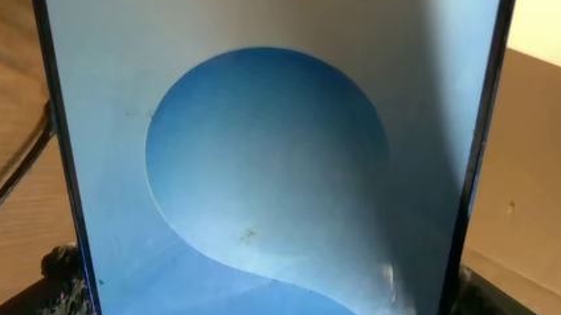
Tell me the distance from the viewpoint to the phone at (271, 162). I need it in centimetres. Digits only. 7.3
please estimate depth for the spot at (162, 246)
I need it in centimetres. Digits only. 7.9
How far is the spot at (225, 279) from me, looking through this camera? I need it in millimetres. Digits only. 82
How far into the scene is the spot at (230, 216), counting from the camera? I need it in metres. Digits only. 0.077
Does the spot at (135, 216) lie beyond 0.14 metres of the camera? No.
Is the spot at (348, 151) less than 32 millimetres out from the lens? No.
